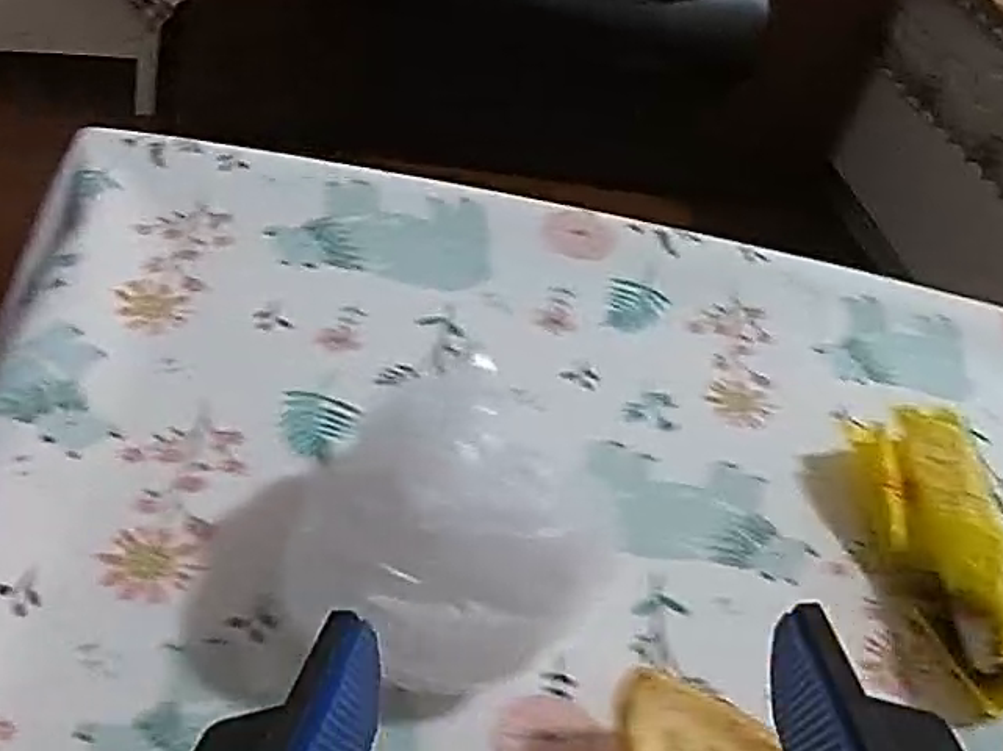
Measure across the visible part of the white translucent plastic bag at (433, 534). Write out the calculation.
Real span ≈ 5.4 cm
Opposite edges: (349, 450), (546, 647)
Span in the image = √((546 - 349)² + (647 - 450)²) = 279 px
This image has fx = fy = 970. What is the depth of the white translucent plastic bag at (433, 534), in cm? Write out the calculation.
Distance from the camera = focal length · real span / span in the image = 970 · 5.4 / 279 = 18.8 cm
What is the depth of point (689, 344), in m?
0.303
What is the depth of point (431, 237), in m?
0.295
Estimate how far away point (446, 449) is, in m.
0.176
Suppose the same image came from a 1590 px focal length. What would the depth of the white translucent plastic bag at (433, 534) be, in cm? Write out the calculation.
Distance from the camera = focal length · real span / span in the image = 1590 · 5.4 / 279 = 30.8 cm
